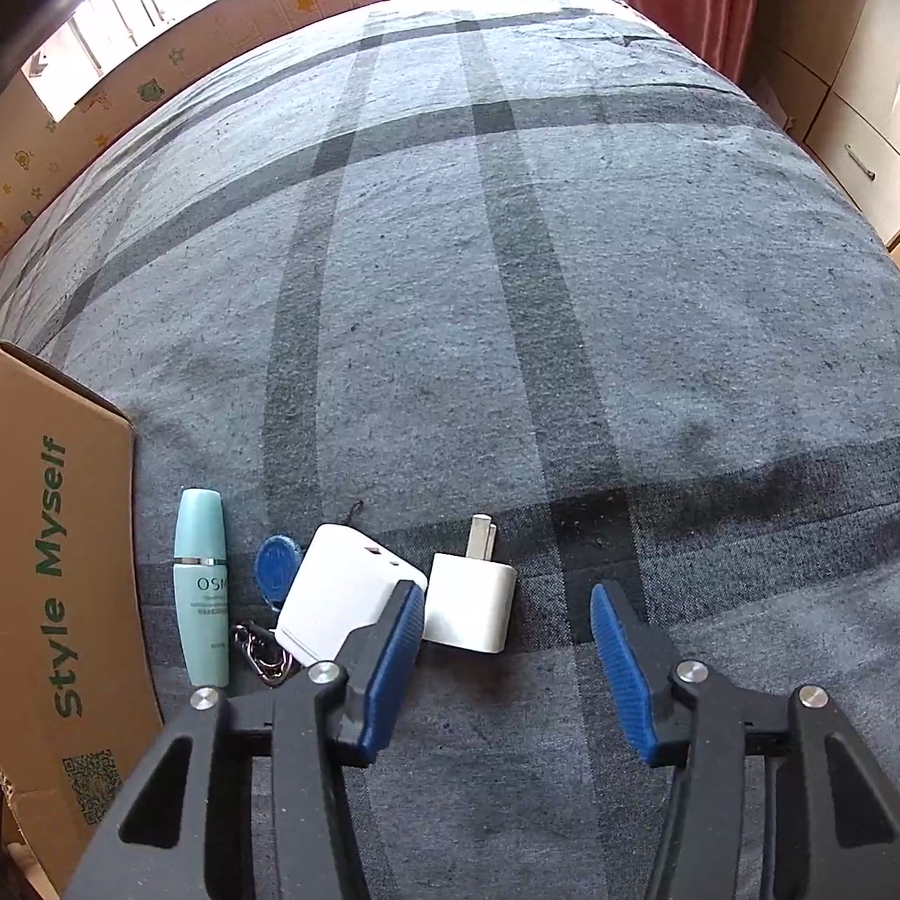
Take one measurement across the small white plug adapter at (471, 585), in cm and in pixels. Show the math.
Actual size ≈ 4.4 cm
Edges: (460, 648), (484, 514)
Size in the image = √((484 − 460)² + (648 − 514)²) = 136 px
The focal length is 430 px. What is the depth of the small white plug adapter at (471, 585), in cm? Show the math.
Distance from the camera = focal length × actual size / size in the image = 430 × 4.4 / 136 = 13.9 cm
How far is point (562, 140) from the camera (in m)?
0.201
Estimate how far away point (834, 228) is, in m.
0.165
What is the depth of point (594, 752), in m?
0.128
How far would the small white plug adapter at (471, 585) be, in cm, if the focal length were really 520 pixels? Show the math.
Distance from the camera = focal length × actual size / size in the image = 520 × 4.4 / 136 = 16.8 cm
